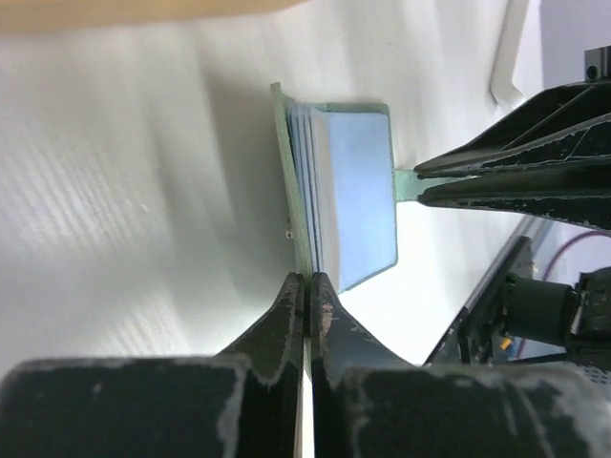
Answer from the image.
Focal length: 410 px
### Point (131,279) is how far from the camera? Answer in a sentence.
That's 14.7 cm.

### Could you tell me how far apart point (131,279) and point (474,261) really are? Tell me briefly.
About 33.0 cm apart.

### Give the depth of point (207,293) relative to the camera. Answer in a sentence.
It's roughly 17.1 cm from the lens.

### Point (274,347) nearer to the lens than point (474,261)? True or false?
True.

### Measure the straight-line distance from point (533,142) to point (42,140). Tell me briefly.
Roughly 17.1 cm in a straight line.

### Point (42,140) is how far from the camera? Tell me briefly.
Estimated at 12.4 cm.

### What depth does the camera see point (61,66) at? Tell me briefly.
Close to 12.6 cm.

